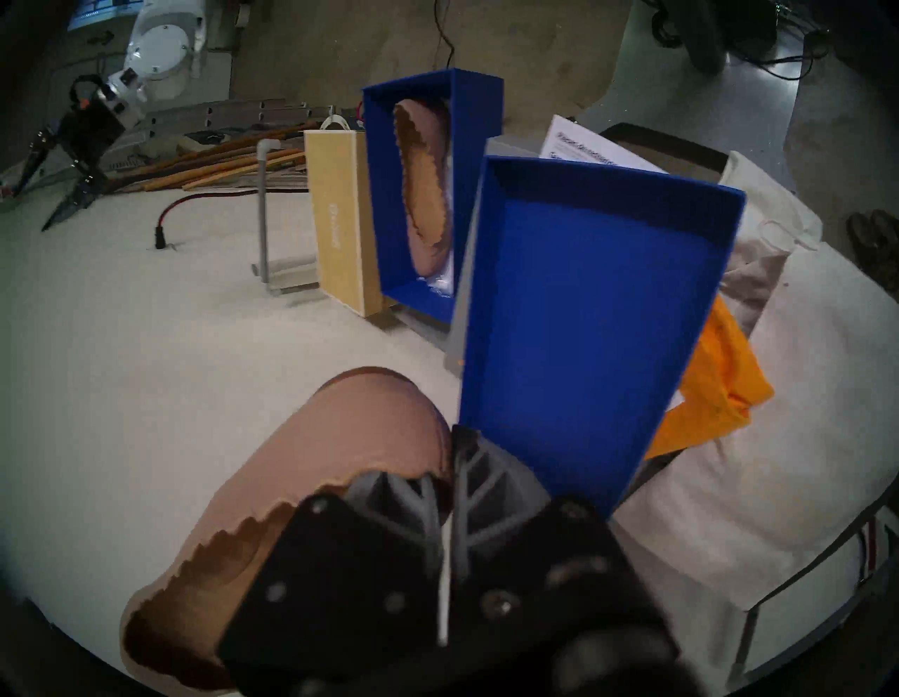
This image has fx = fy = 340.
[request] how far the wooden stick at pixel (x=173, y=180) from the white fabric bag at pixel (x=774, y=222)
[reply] About 1923 millimetres, straight-line.
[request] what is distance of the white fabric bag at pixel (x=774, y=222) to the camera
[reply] The white fabric bag at pixel (x=774, y=222) sits about 192 millimetres away.
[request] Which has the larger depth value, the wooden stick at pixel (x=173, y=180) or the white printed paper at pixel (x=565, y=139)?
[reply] I think the wooden stick.
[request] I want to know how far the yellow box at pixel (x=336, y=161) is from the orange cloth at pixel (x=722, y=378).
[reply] They're about 523 millimetres apart.
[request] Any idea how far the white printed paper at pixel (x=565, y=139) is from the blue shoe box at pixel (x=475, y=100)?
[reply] 167 millimetres or so.
